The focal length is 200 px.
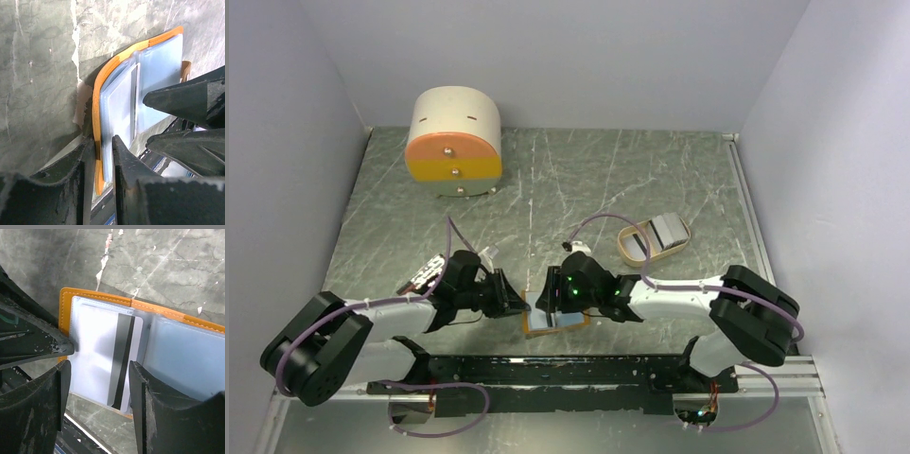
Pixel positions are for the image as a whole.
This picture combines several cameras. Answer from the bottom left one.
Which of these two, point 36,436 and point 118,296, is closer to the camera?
point 36,436

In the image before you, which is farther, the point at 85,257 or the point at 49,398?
the point at 85,257

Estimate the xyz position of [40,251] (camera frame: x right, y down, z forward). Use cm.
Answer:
(-7.4, -9.2, 20.4)

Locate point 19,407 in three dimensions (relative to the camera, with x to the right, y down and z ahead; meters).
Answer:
(-0.031, 0.022, 0.067)

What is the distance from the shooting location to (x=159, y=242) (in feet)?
0.455

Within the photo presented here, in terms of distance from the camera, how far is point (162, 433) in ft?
0.208

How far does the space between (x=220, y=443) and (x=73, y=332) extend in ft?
0.491

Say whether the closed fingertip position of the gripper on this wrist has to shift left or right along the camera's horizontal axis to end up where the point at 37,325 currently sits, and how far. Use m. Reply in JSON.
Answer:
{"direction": "left", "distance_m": 0.049}

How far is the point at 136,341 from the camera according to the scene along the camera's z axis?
0.152 meters

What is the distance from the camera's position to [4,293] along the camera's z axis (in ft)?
0.524

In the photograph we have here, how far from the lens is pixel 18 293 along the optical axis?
16.6 cm

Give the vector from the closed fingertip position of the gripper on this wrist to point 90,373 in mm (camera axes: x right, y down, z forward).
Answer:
(-10, 10, 32)

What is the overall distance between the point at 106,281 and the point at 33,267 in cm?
9.6

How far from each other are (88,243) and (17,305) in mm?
78

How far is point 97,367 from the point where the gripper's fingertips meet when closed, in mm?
27

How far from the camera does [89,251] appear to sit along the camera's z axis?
0.171 m

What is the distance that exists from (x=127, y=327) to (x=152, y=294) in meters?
0.030

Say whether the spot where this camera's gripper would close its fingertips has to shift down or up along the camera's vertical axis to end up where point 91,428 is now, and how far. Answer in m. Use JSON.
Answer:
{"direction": "down", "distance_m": 0.078}

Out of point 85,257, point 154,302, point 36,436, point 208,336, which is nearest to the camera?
point 36,436

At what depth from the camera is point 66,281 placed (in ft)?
0.637

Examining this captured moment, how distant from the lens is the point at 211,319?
0.132 m

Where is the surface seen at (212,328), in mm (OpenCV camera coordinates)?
(63, -8, 129)

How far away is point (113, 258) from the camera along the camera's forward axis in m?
0.161

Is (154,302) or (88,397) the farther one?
(88,397)

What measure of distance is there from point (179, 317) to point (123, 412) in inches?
3.74

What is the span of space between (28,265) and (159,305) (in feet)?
0.510

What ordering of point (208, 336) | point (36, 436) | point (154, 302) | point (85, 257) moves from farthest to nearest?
1. point (85, 257)
2. point (154, 302)
3. point (208, 336)
4. point (36, 436)
